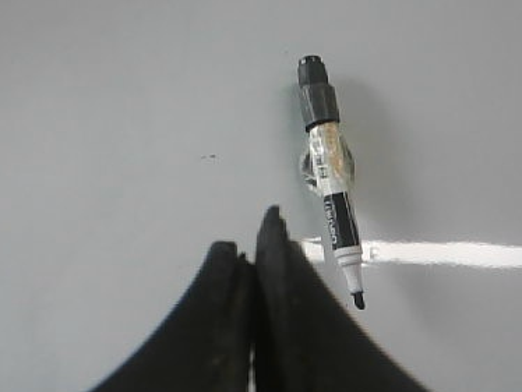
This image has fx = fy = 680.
The marker — how long is it?
1) 5.7 cm
2) 13.8 cm
3) 21.5 cm
4) 8.9 cm
Answer: 2
will need to grip the marker, how wide is it
Answer: 1.8 cm
Checking: how far is the marker from my camera right now?
1) 216.5 cm
2) 36.5 cm
3) 66.0 cm
4) 119.6 cm
Answer: 2
